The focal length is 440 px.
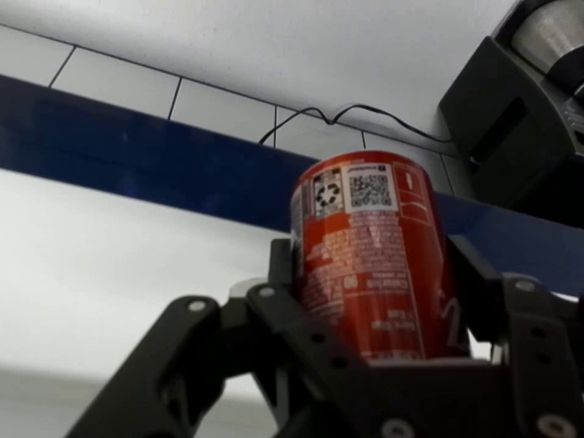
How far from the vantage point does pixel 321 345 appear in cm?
9.2

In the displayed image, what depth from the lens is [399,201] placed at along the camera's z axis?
0.492ft

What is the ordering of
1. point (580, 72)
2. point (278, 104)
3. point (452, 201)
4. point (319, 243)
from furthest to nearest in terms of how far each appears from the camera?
point (278, 104), point (580, 72), point (452, 201), point (319, 243)

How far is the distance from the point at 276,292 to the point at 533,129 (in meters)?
0.690

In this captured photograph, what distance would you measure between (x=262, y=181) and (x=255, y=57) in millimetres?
649

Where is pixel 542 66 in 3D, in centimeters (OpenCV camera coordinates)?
(42.5, -26.0, 75.7)

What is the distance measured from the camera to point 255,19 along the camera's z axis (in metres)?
0.808

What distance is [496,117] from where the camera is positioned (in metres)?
0.765

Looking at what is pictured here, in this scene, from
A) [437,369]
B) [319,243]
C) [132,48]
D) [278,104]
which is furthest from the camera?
[278,104]

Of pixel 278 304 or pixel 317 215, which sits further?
pixel 317 215

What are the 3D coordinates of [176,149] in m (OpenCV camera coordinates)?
(-0.071, -0.042, 0.271)

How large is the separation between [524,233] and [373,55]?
61.3cm

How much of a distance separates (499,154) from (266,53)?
1.520ft

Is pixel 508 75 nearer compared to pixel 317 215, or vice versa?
pixel 317 215

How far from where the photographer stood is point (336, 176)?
0.158m

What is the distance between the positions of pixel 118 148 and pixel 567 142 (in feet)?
1.967

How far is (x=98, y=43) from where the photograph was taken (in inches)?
32.99

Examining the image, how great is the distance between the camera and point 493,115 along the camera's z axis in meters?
0.777

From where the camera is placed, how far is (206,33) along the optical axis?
826 millimetres

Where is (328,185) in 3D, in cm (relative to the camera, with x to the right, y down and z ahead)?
(1.3, -1.2, 15.8)

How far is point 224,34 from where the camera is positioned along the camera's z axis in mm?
826

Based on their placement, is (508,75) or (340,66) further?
(340,66)

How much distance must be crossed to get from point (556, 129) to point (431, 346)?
0.638 metres
